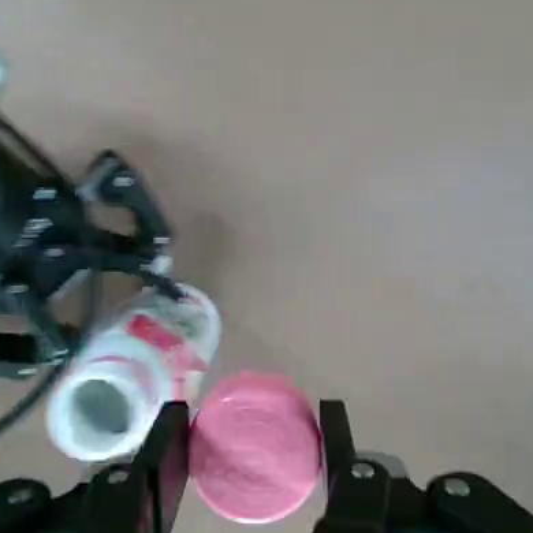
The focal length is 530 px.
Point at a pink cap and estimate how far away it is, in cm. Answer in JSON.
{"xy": [253, 446], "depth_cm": 14.5}
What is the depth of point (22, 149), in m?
0.273
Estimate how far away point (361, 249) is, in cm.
40.1
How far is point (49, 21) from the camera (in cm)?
37.8
